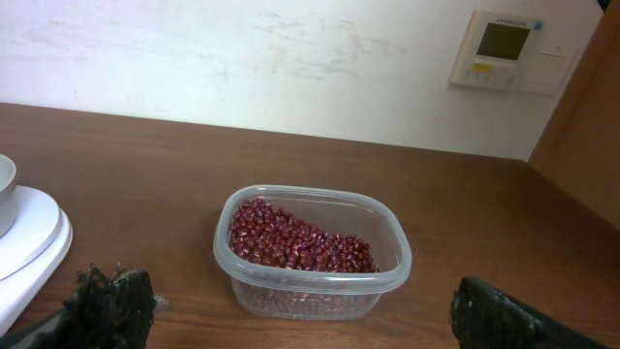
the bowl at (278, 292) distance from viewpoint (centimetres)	24
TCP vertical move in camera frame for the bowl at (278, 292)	down
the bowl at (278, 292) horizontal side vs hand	left
